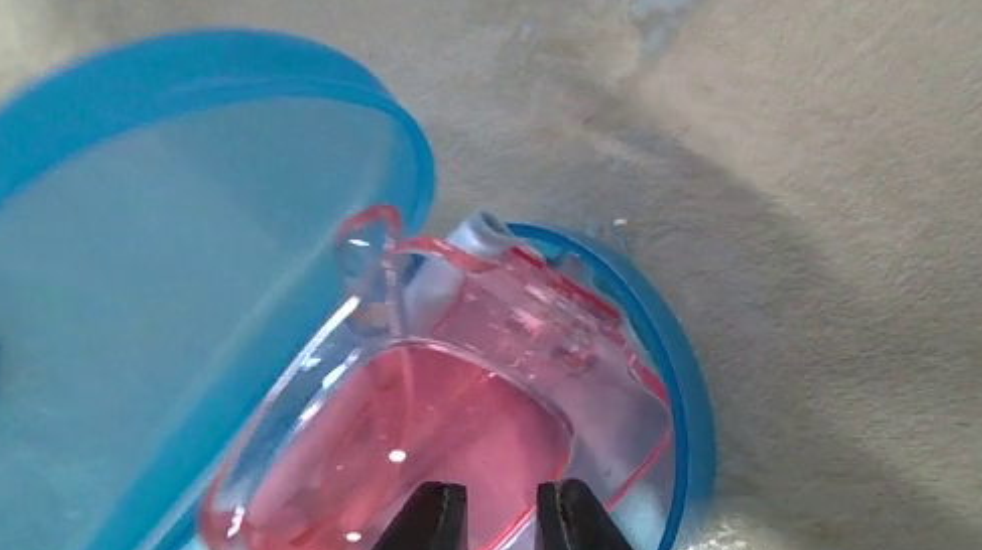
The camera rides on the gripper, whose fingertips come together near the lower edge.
Looking at the image, how far left or right of the fingertips is the blue lid at column 105, row 275? Measure in centimetres. Use a full sentence.
Answer: For the fingers to line up with the blue lid at column 105, row 275, the hand should shift 4.8 cm left.
Along the approach vector, what's the offset from the TCP to the blue lid at column 105, row 275? Measure in centimetres. Use a full sentence.
Answer: The blue lid at column 105, row 275 lies ahead of the gripper tips, along the gripper axis, by 1.2 cm.
